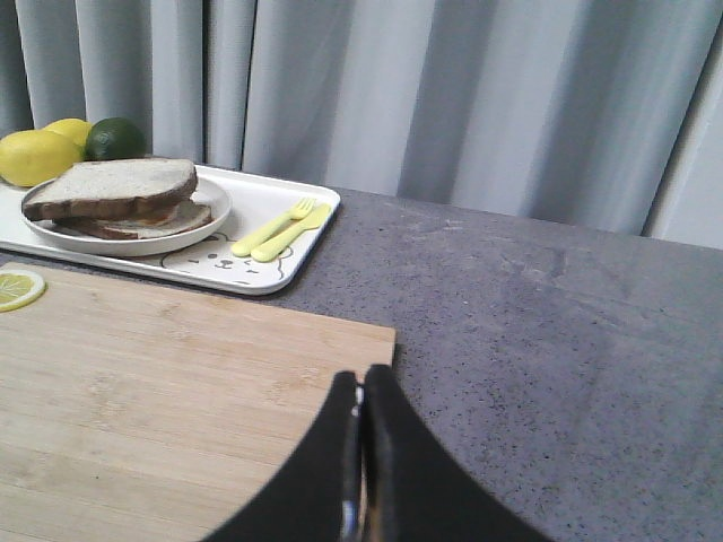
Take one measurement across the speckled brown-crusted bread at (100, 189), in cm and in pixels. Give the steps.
Physical size ≈ 14.7 cm
Edge pixels: (34, 194), (195, 184)
Size in the image = √((195 - 34)² + (194 - 184)²) = 161 px
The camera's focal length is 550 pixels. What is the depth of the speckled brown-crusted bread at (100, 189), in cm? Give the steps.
Distance = focal length × physical size / size in the image = 550 × 14.7 / 161 = 50.2 cm
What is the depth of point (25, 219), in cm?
50.9
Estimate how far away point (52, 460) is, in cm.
29.7
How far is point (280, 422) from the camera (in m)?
0.335
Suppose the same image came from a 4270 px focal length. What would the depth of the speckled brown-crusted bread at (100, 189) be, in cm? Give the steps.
Distance = focal length × physical size / size in the image = 4270 × 14.7 / 161 = 389.9 cm
